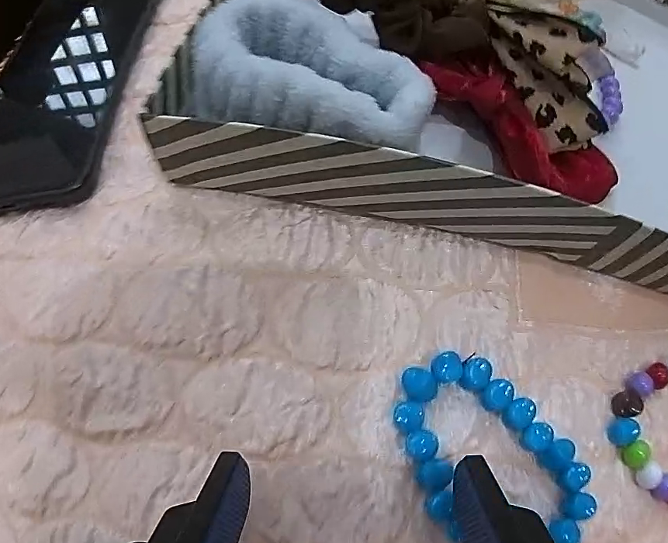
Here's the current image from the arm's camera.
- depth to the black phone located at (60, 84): 0.18 m
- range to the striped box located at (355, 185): 0.14 m
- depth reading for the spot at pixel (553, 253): 0.15 m
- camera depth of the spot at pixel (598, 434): 0.13 m
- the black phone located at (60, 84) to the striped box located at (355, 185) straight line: 0.14 m
